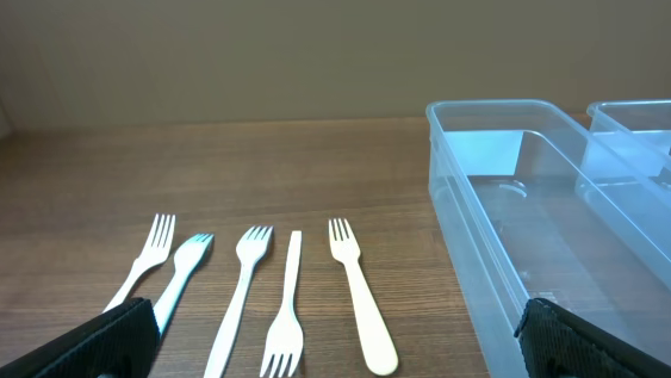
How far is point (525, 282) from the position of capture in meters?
0.322

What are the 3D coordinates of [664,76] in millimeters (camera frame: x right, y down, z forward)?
(511, -174, 582)

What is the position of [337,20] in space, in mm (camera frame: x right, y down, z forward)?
(3, -239, 542)

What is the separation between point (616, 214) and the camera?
32.4 cm

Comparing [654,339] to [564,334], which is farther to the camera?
[654,339]

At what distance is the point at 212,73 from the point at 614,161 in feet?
1.713

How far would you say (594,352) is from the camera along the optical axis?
0.226 ft

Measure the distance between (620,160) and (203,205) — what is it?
1.312 feet

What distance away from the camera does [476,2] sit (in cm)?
52.7

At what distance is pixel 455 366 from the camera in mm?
263

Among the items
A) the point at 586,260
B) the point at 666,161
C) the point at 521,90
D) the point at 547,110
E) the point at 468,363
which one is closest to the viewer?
the point at 468,363

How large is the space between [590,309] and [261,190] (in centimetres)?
33.8

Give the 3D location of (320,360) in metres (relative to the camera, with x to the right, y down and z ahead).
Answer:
(-0.011, 0.119, 0.270)

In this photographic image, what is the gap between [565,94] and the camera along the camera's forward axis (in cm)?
60.0

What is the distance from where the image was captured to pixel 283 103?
0.612 m

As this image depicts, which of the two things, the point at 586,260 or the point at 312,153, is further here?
the point at 312,153

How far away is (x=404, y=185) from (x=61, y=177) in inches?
17.18

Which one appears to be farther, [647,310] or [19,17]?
[19,17]

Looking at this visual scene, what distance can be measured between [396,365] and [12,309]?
31.0 cm

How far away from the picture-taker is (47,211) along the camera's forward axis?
433 mm

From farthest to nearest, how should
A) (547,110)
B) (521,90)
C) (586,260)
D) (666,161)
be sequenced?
(521,90), (547,110), (586,260), (666,161)

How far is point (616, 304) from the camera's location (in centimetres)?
29.8

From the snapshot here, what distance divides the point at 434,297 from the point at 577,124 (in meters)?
0.208
